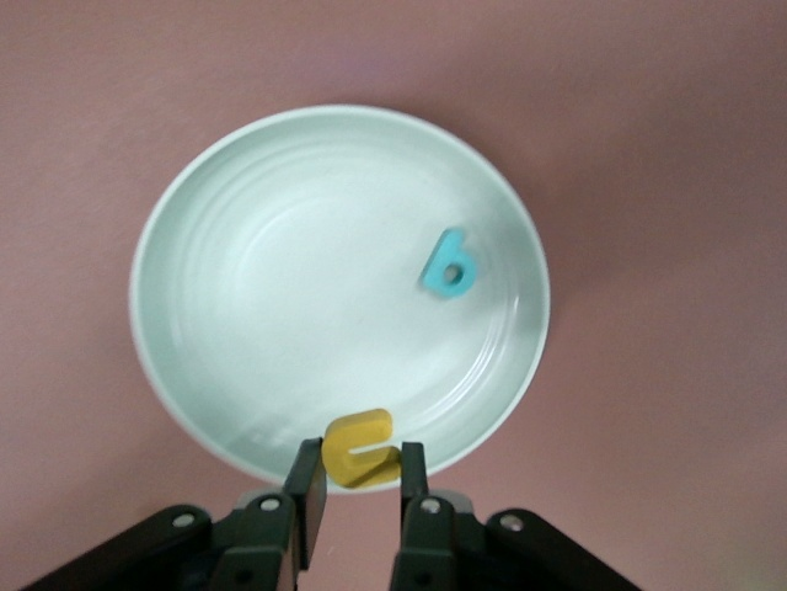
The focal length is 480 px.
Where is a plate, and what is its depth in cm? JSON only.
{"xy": [288, 313], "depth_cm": 24.9}
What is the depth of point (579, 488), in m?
0.305
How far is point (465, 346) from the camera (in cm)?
25.9
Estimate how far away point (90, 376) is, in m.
0.260
